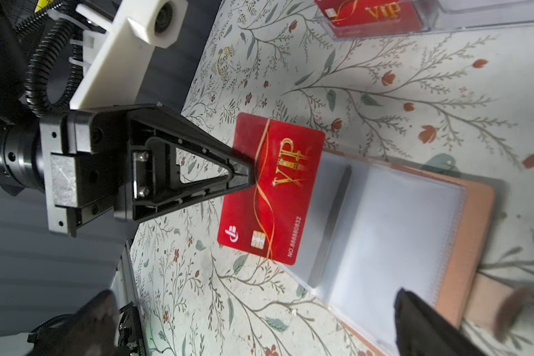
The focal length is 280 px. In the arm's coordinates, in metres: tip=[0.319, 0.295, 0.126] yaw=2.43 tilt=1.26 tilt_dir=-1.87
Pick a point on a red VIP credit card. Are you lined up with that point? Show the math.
Red VIP credit card: pixel (272, 193)
Spot straight below the gripper: (417, 321)
Error right in the picture ~ -0.034 m
Error up in the picture ~ 0.064 m
Picture right, in the arm's axes = (cos(yaw), sin(yaw)) = (cos(2.43), sin(2.43)) = (-0.757, 0.653)
Picture up, in the arm's axes = (-sin(yaw), cos(yaw)) = (-0.653, -0.757)
Move = error right * picture right + error up * picture up = -0.034 * (-0.757, 0.653) + 0.064 * (-0.653, -0.757) = (-0.016, -0.071) m
Target = tip + move = (0.319, 0.295) + (-0.016, -0.071) = (0.303, 0.224) m
Length of the move = sqrt((-0.016)**2 + (-0.071)**2) = 0.073 m
Lined up (within 0.02 m)? 0.073 >= 0.02, so no
